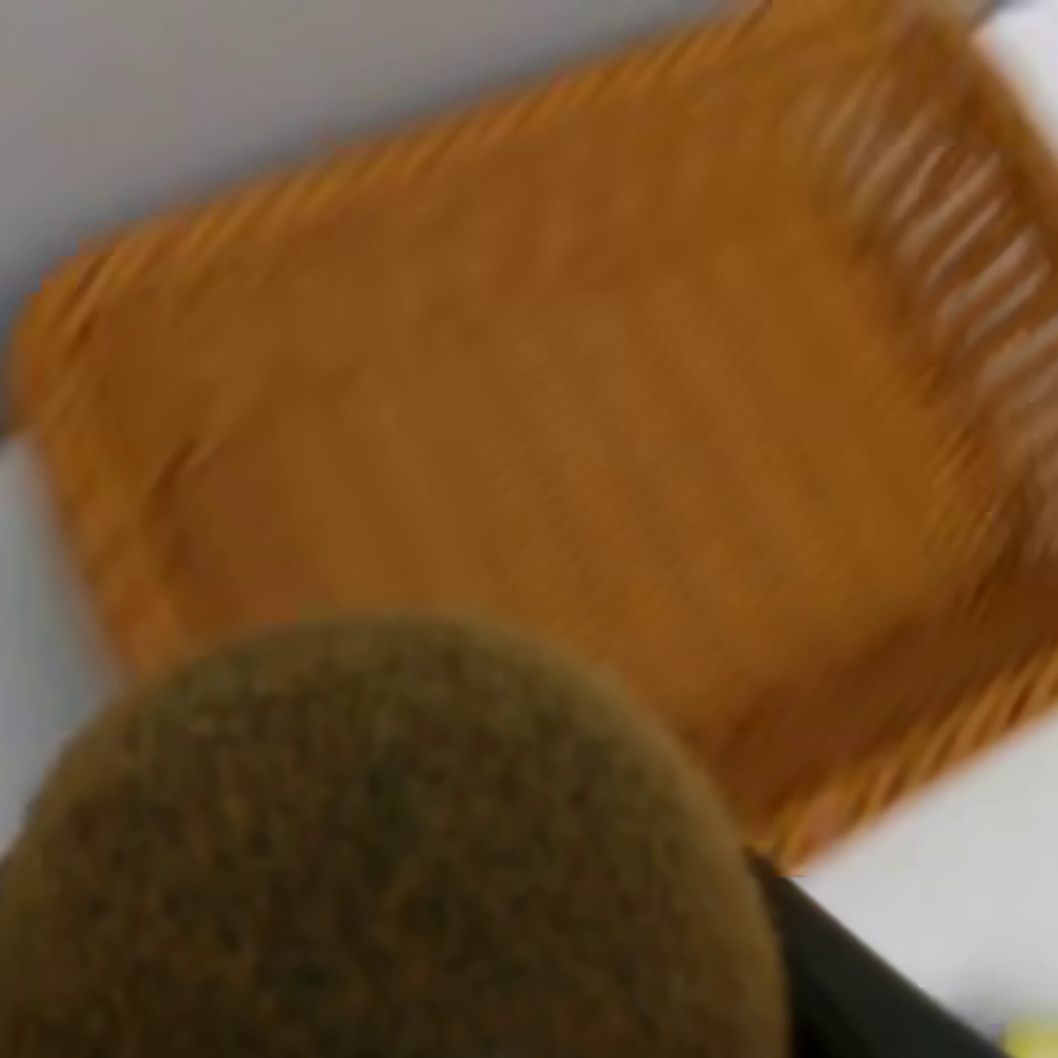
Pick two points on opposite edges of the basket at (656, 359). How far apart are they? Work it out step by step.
True span ~ 19.2 cm
Edges: (470, 111), (707, 764)
Apparent span = sqrt((707 - 470)**2 + (764 - 111)**2) = 695 px
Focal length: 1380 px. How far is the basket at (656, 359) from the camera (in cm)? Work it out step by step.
Depth = focal length * true span / apparent span = 1380 * 19.2 / 695 = 38.1 cm
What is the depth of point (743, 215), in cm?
44.3
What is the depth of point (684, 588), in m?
0.399
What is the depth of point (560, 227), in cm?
42.0
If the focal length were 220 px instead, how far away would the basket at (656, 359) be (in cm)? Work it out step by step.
Depth = focal length * true span / apparent span = 220 * 19.2 / 695 = 6.1 cm
